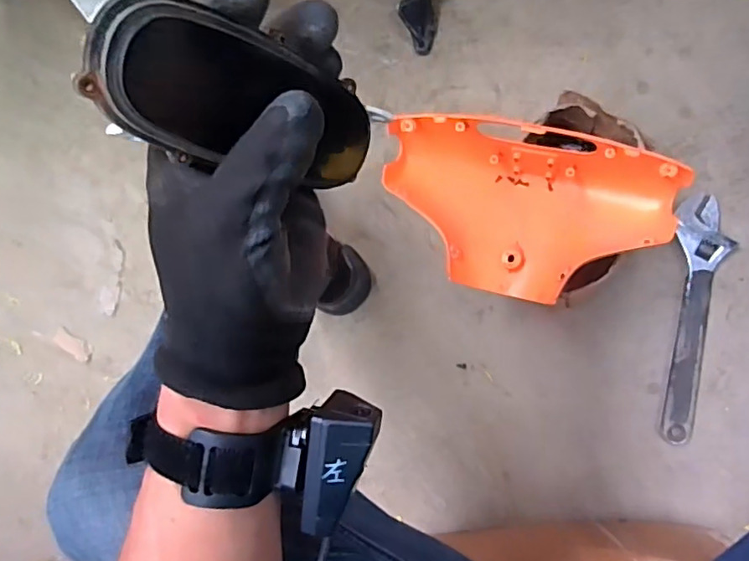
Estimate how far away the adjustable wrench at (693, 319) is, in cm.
68.1
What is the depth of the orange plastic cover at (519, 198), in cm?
58.5
